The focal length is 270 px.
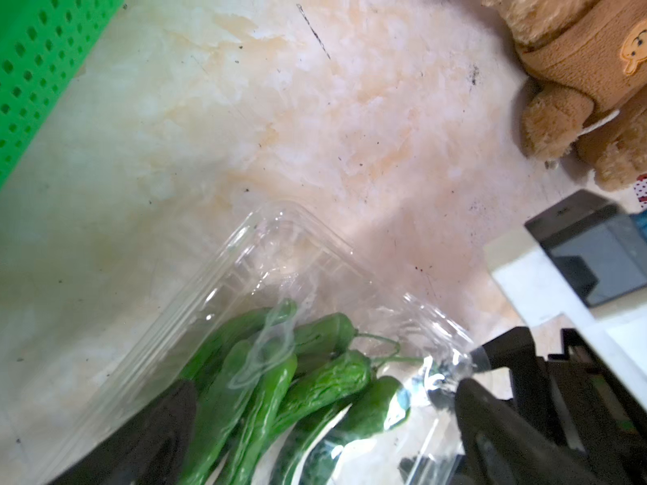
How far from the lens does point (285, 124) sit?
0.604 ft

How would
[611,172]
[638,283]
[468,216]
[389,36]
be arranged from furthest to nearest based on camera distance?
[611,172] → [468,216] → [389,36] → [638,283]

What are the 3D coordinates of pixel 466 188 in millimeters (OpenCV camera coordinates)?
(131, -47, 250)

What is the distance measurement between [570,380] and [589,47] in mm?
267

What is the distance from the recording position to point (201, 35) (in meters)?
0.17

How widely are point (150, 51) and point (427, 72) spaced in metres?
0.21

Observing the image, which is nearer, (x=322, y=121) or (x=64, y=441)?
(x=64, y=441)

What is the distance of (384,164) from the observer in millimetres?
215

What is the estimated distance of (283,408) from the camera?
0.12 metres

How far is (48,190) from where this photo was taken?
0.437ft

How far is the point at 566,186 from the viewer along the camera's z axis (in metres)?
0.31

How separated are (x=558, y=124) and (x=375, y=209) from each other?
0.661 feet

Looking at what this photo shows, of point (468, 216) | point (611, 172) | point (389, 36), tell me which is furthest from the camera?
point (611, 172)

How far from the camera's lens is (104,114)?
0.14 metres

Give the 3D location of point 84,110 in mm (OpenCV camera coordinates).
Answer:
(-126, -65, 141)

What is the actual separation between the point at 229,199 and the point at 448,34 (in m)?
0.25

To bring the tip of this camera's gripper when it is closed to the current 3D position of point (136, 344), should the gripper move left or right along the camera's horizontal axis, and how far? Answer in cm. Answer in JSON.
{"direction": "left", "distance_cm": 9.9}

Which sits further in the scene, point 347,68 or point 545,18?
point 545,18

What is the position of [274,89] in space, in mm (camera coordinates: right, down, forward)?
(-33, -97, 183)

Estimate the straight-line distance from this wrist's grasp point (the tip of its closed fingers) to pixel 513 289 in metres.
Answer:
0.08

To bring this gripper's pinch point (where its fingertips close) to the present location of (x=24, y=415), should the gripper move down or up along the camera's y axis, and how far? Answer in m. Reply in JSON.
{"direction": "down", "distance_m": 0.026}

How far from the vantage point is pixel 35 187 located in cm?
13.1

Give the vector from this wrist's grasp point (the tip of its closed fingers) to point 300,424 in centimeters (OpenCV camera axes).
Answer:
(-1.0, 3.3, 3.6)

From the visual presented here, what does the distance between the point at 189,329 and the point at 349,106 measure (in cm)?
17.9

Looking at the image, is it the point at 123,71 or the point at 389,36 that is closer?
the point at 123,71

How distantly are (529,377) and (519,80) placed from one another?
0.929 feet

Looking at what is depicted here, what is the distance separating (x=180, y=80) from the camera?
0.16 metres
